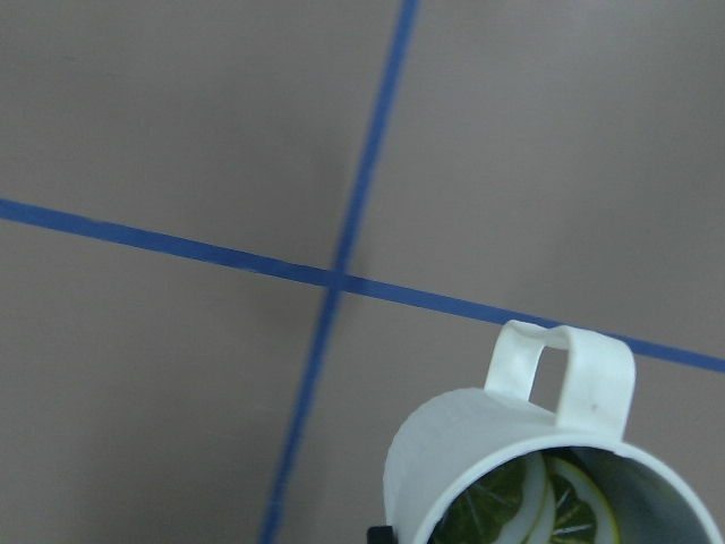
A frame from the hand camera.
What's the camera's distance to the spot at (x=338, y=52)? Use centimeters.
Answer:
Maybe 29.5cm.
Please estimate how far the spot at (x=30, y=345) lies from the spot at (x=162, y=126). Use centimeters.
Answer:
About 13.3cm apart.
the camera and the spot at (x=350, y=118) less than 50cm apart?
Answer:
Yes.
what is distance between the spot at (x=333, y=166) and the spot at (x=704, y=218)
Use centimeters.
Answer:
Roughly 26.2cm.
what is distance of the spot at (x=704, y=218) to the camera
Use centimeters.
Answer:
I'd say 36.4cm.
